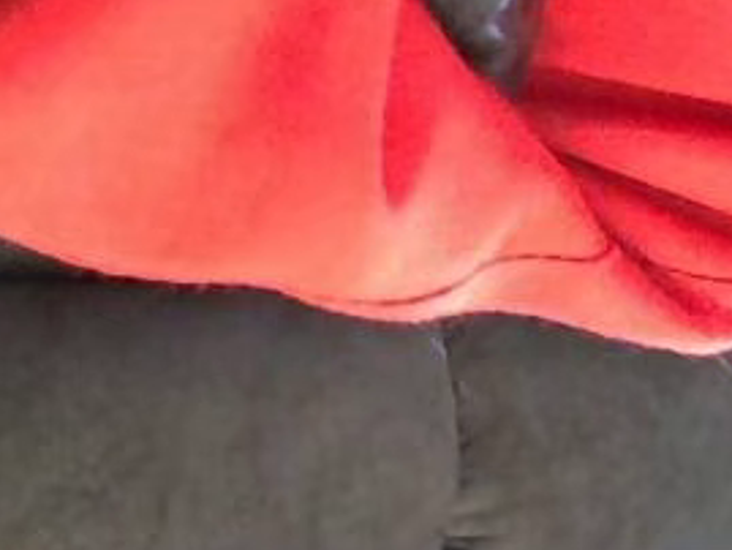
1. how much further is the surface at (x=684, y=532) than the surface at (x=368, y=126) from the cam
30.5 inches
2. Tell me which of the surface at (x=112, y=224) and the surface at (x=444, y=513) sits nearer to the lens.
the surface at (x=112, y=224)
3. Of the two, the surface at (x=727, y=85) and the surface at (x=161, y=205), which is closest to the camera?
the surface at (x=161, y=205)
